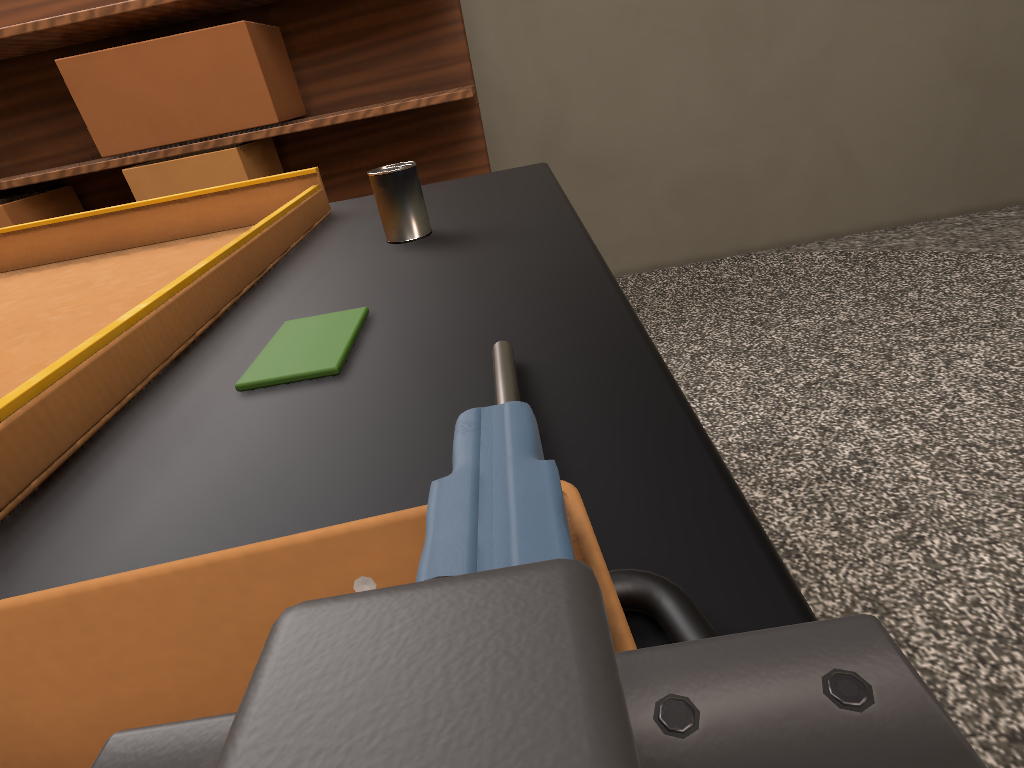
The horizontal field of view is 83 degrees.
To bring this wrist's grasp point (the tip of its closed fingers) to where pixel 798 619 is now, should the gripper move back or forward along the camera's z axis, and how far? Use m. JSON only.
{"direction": "forward", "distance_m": 0.062}

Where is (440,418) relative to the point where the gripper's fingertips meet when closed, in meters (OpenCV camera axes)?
(-0.046, 0.006, 0.235)

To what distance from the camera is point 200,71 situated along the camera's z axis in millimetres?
1627

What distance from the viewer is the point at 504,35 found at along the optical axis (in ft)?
7.03

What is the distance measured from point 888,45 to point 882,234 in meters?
0.73

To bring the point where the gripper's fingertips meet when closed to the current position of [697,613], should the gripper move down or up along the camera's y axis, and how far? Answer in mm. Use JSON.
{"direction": "down", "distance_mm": 67}

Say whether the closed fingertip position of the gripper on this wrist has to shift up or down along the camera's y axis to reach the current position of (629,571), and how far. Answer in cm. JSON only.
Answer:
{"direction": "down", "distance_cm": 5.8}

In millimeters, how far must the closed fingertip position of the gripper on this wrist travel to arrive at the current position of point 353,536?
56

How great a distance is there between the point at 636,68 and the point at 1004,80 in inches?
57.58

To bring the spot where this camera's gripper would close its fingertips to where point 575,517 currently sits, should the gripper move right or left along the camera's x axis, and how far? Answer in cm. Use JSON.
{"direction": "right", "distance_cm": 2.0}

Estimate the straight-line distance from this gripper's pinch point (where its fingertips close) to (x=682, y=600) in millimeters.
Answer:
109

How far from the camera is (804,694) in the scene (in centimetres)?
6.0

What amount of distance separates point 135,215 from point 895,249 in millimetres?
2587

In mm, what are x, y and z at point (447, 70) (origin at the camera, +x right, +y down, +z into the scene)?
(-217, -1055, 1945)

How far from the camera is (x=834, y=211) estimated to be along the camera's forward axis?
2.50m

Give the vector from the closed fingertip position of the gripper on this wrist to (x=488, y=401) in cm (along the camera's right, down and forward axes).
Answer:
(-1.4, -0.5, 24.4)

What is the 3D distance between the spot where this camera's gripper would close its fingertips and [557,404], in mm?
227

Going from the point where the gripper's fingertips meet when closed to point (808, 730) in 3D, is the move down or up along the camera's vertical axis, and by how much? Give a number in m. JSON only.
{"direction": "down", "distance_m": 0.017}

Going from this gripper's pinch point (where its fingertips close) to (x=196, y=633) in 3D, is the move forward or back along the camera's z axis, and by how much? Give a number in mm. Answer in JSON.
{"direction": "forward", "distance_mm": 26}

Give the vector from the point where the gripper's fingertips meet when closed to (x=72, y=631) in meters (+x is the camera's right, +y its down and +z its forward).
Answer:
(-0.131, 0.058, 0.019)
